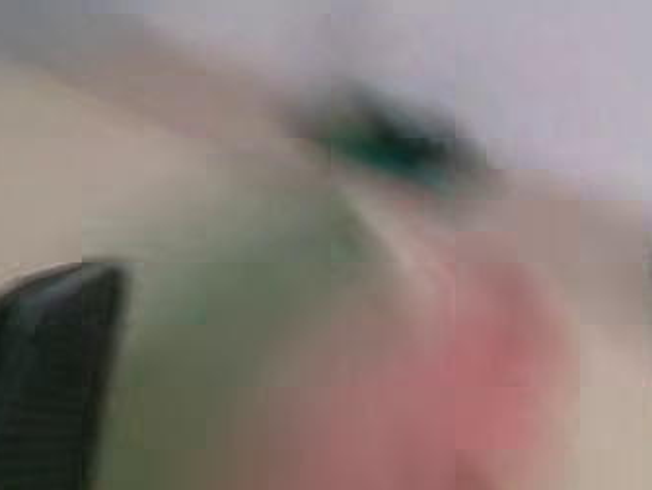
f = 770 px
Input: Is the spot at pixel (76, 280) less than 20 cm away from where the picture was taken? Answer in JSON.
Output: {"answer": true}
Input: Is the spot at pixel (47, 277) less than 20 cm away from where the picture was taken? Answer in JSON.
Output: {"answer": true}
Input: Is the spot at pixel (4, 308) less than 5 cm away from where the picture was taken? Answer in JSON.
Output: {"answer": false}
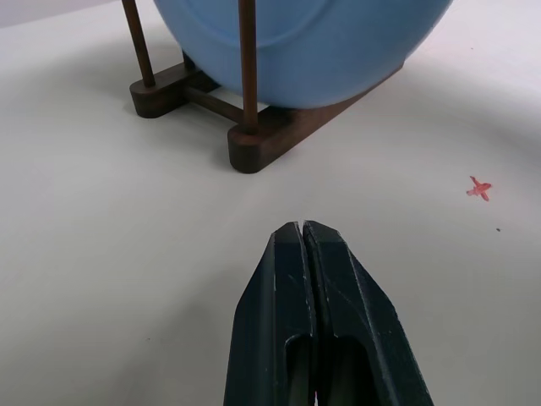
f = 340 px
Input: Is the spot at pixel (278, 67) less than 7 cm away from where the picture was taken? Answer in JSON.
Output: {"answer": false}
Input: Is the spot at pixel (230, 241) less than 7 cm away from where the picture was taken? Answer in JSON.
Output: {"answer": false}
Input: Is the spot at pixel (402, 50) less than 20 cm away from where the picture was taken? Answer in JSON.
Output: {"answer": true}
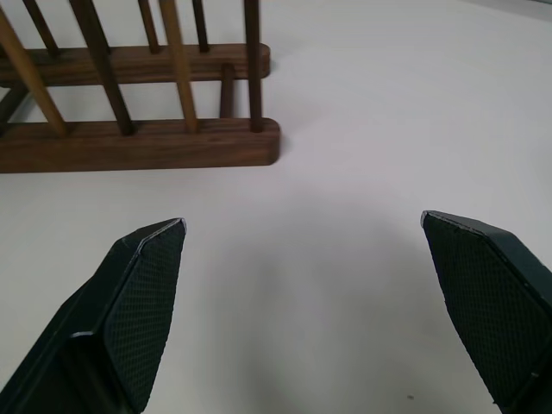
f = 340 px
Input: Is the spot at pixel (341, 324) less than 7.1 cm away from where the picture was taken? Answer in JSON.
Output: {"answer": false}
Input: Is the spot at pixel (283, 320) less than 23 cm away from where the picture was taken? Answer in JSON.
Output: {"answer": true}
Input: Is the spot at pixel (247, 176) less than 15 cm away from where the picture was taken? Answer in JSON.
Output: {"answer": false}
